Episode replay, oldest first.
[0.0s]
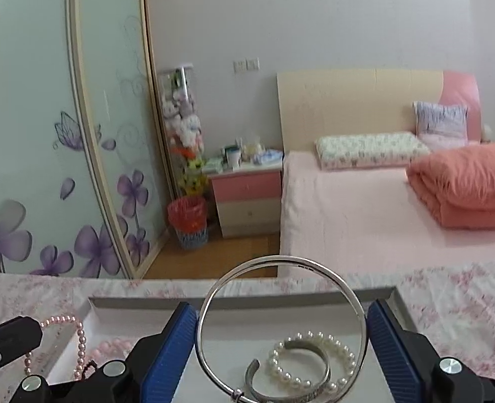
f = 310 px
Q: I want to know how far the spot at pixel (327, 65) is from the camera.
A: Roughly 75.1 inches from the viewpoint.
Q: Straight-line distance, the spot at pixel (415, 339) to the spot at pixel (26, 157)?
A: That's roughly 52.4 inches.
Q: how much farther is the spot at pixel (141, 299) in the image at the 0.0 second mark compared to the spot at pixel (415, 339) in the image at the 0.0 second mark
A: My estimate is 8.5 inches.
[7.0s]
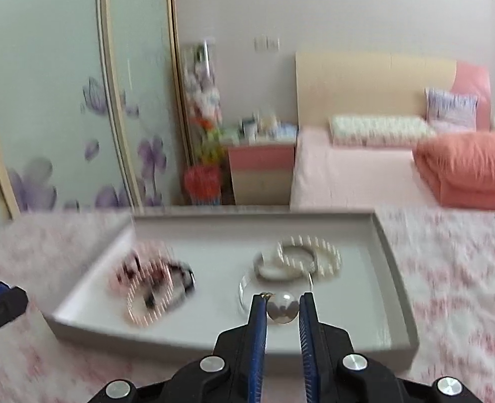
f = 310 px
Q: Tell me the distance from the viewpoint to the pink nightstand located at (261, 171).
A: 80.0 inches.
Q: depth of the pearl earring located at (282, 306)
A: Roughly 4.5 inches.
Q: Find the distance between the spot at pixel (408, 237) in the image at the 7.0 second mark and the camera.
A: It's roughly 13.6 inches from the lens.
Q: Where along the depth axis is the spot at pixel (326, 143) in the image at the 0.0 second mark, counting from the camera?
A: It's about 71.4 inches away.
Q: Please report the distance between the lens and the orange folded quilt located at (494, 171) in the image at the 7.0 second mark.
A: Estimated at 33.6 inches.
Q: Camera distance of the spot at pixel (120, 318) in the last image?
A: Its depth is about 10.7 inches.
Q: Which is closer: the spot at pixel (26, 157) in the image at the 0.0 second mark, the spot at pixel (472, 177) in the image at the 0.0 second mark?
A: The spot at pixel (472, 177) in the image at the 0.0 second mark, it seems.
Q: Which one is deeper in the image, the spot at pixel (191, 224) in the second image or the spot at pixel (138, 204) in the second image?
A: The spot at pixel (138, 204) in the second image, by depth.
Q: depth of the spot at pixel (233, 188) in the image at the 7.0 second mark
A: 83.8 inches, roughly.
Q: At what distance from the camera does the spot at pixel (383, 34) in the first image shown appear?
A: Looks like 69.3 inches.
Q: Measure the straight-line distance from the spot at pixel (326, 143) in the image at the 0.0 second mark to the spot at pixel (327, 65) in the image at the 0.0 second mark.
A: Roughly 22.9 inches in a straight line.
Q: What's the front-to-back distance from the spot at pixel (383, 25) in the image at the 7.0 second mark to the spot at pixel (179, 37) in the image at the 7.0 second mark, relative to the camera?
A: It's 12.1 inches farther away.
